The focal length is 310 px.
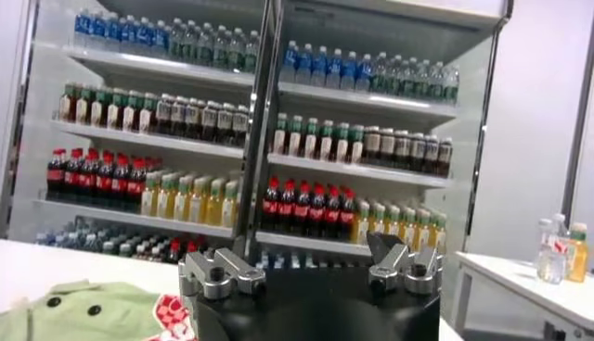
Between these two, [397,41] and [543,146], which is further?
[543,146]

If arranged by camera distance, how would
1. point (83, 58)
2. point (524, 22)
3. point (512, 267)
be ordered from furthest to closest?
point (524, 22) > point (83, 58) > point (512, 267)

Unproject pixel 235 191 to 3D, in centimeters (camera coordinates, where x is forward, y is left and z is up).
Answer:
(140.2, 28.9, -6.9)

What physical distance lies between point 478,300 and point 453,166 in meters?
1.16

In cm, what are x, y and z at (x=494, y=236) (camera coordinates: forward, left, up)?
(202.8, -130.6, -40.5)

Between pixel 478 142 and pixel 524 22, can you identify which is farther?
pixel 524 22

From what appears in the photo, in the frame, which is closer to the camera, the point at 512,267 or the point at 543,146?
the point at 512,267

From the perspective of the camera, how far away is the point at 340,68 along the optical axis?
146.4 cm

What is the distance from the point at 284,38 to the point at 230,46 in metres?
0.26

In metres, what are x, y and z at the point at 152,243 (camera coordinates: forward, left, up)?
(1.463, 0.700, -0.322)

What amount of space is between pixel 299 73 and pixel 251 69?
0.23m

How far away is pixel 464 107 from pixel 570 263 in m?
0.76

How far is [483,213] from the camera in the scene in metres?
2.02

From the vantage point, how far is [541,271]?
99.2 cm

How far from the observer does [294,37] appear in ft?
5.08

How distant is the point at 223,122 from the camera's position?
1.42 m

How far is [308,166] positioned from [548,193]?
1.78 metres

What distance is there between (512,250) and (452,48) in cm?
142.0

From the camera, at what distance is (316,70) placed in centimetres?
146.2

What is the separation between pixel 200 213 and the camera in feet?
4.51

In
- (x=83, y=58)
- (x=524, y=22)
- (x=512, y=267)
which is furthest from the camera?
(x=524, y=22)

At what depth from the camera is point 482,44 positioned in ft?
4.57

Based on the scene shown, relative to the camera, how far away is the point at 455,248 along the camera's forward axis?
1.36 m
